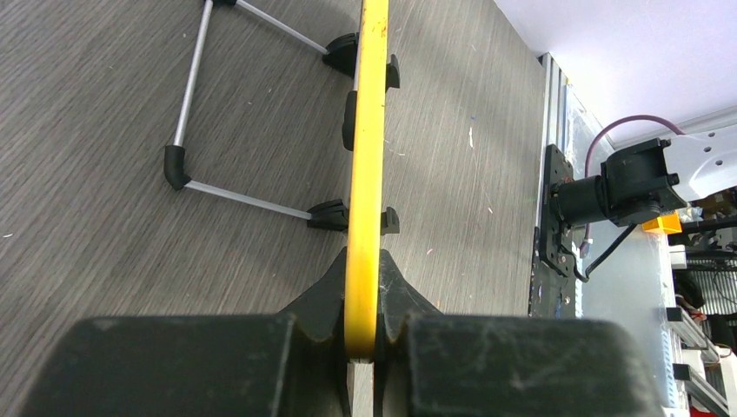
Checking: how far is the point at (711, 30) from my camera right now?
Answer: 58.4 cm
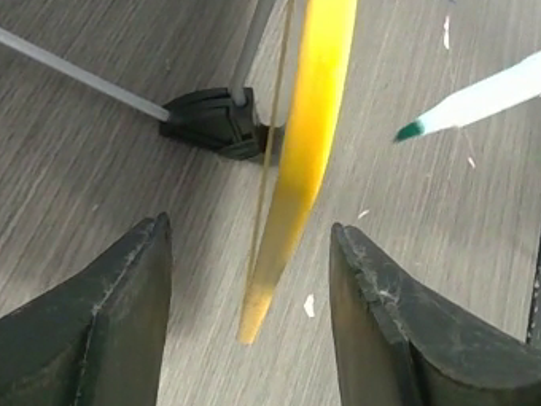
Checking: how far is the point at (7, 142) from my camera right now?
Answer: 23.8 cm
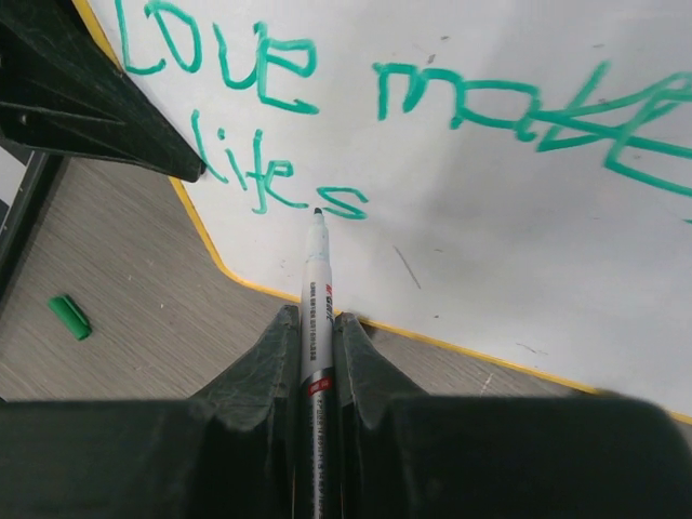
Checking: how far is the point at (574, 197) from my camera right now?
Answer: 15.0 cm
